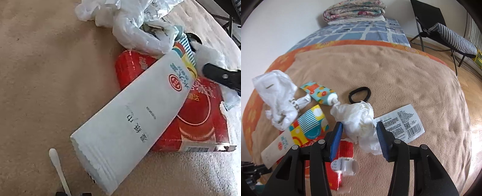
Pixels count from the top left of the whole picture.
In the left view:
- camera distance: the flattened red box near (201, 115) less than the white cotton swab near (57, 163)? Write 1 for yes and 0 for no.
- 0
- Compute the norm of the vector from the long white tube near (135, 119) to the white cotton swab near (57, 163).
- 5.1 centimeters
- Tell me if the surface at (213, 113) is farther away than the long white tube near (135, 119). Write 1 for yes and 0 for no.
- 1
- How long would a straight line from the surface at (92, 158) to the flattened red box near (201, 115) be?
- 13.3 centimeters
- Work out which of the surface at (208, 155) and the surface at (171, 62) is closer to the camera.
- the surface at (171, 62)
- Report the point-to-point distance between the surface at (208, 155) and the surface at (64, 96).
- 16.4 centimeters
